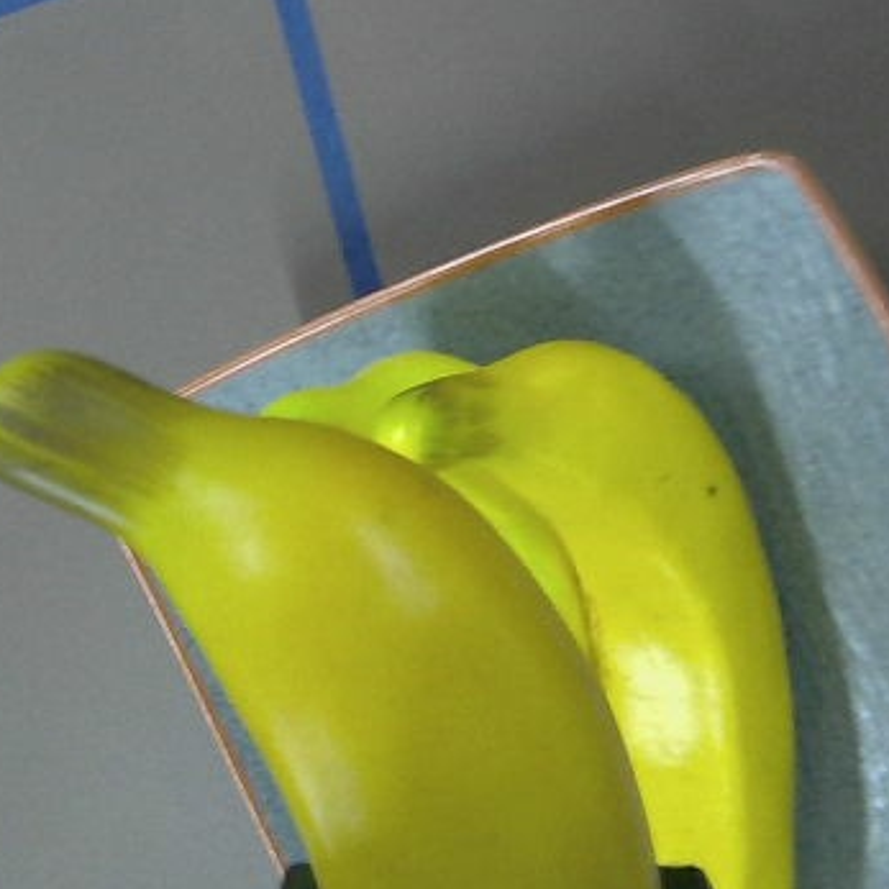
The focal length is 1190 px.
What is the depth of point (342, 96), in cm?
33.9
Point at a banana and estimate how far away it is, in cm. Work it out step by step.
Location: (426, 716)
Opposite edges: (233, 706), (472, 512)
Size in pixels = √((472 - 233)² + (706 - 512)²) = 308 px
Real size ≈ 3.4 cm
Depth = focal length · real size / size in pixels = 1190 · 3.4 / 308 = 13.1 cm
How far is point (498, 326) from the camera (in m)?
0.275
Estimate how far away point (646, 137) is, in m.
0.306
